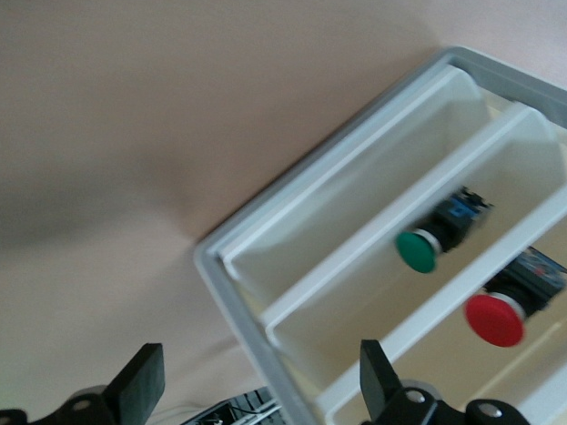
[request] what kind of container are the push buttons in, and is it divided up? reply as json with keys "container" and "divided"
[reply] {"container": "bin", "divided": true}
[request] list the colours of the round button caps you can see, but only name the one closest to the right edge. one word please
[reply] red
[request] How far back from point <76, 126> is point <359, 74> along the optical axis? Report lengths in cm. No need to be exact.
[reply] 8 cm.
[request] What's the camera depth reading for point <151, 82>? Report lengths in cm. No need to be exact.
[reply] 19 cm.
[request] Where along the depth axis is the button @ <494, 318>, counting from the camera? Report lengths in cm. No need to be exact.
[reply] 23 cm.
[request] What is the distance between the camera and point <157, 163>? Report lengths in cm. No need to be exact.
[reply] 22 cm.
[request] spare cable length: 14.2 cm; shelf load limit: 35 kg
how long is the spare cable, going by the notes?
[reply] 14.2 cm
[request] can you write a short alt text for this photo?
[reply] a robot gripper reaches toward a divided bin holding a green and a red push button.
